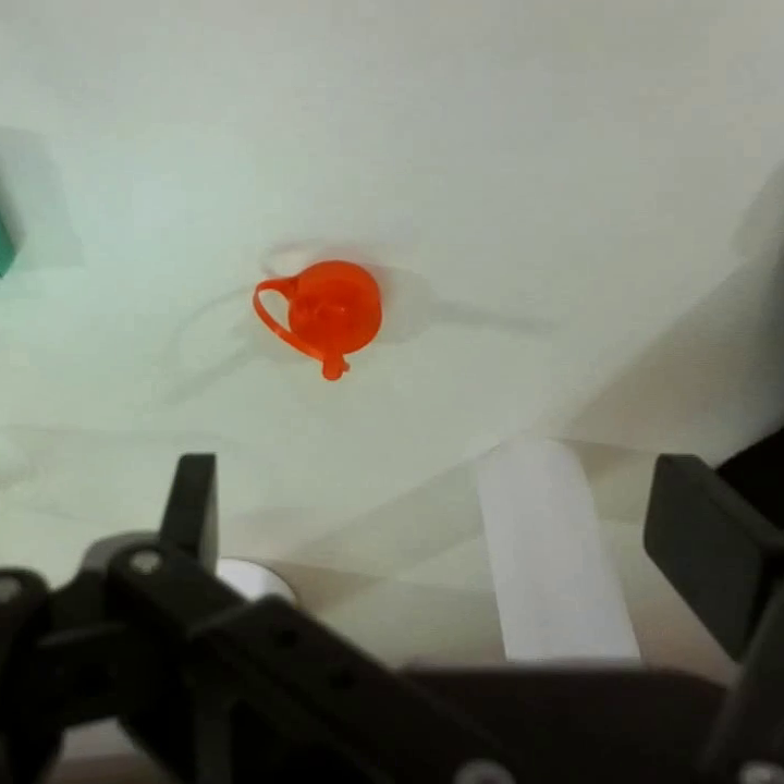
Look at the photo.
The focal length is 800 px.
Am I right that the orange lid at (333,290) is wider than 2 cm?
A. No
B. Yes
B
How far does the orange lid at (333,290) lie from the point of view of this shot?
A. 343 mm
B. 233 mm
A
